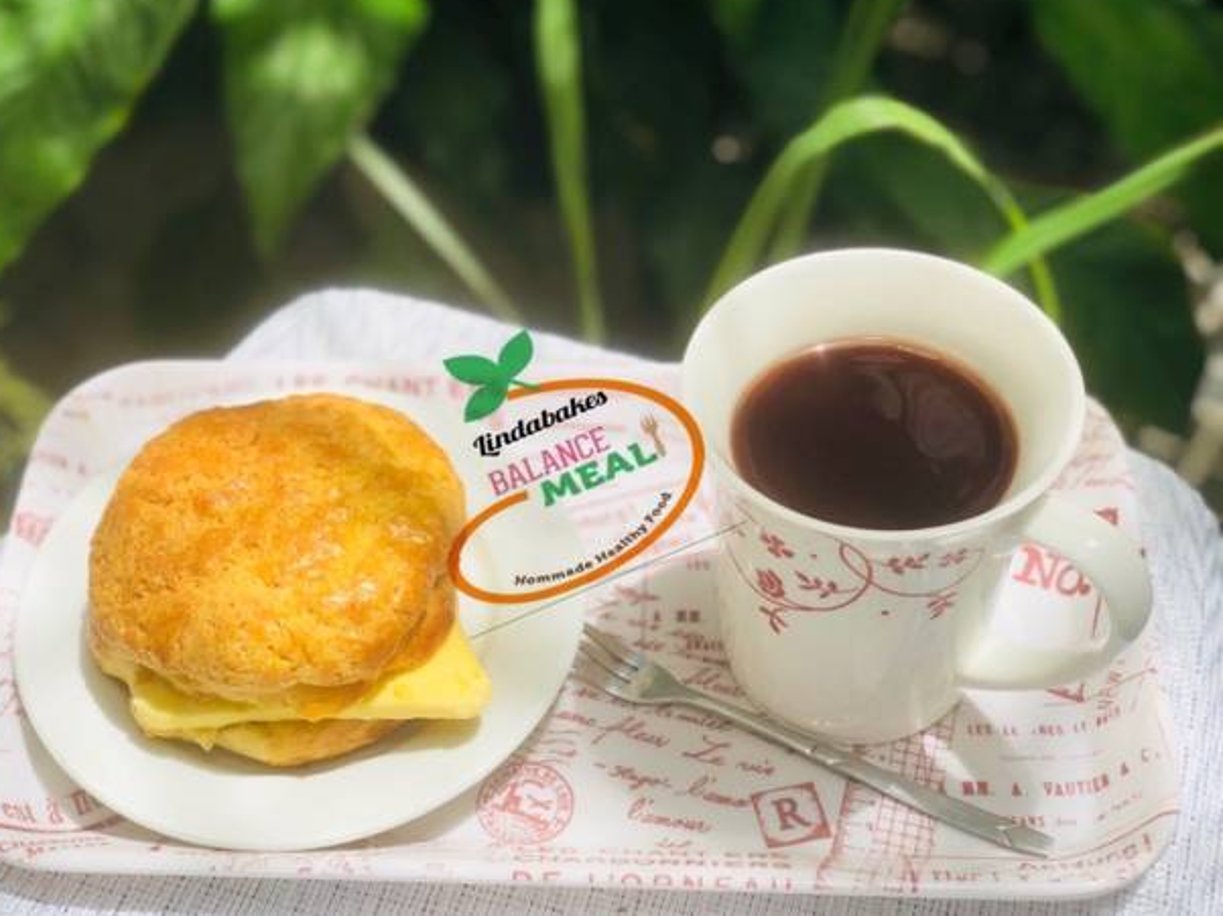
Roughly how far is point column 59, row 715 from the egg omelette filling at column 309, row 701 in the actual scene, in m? Straight line: 0.067 m.
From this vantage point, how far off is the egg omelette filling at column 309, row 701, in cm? 56.4 cm from the camera.
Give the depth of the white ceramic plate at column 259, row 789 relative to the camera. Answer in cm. About 56.8 cm from the camera.
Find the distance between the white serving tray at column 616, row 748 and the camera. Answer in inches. Depth: 23.2 in.
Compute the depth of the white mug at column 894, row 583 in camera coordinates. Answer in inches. Approximately 21.1 in.
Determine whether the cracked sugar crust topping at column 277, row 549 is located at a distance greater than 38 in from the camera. Nope.
